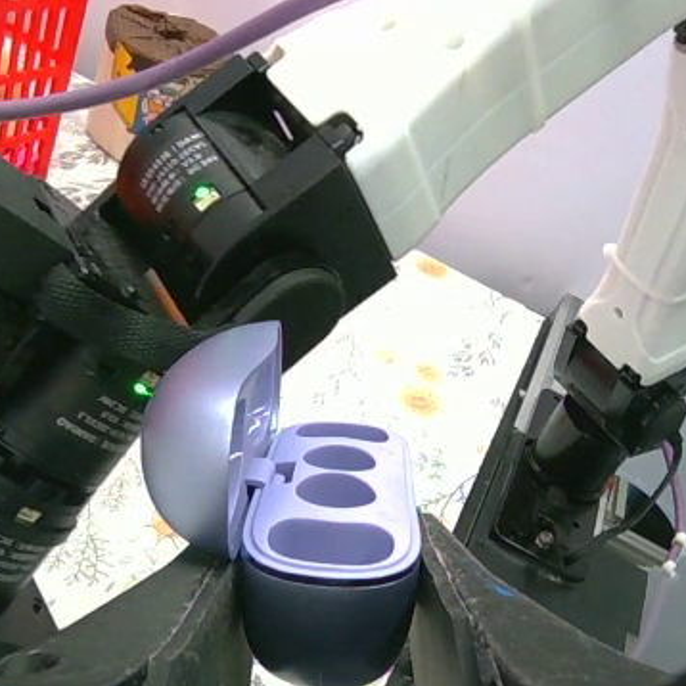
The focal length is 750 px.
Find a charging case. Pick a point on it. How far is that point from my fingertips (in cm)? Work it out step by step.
Where the fingertips would meet: at (332, 525), depth: about 14.9 cm
Charging case: at (309, 504), depth: about 11.8 cm
Forward = object depth - fingertip depth = 11.8 - 14.9 = -3.1 cm
Right of the fingertips: about -0.3 cm
Down from the fingertips: about -0.7 cm
Straight-line distance = sqrt(forward^2 + right^2 + down^2) = sqrt((-3.1)^2 + (-0.3)^2 + (-0.7)^2) = 3.2 cm
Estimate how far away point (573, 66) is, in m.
0.232
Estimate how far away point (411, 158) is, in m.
0.217
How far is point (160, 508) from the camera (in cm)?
10.6
